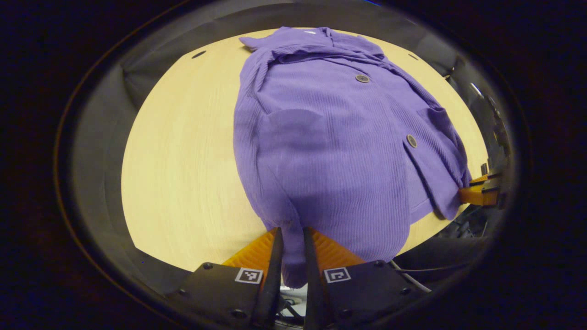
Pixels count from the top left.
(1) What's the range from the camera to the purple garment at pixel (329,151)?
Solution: 15.0 centimetres.
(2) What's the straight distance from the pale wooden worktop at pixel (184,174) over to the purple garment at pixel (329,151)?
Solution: 18.2 centimetres.
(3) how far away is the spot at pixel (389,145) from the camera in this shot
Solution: 14.9 centimetres.
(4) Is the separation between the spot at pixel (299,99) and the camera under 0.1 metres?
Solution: No.
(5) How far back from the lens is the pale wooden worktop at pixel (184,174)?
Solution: 15.1 centimetres.
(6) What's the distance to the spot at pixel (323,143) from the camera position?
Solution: 15.1 centimetres.
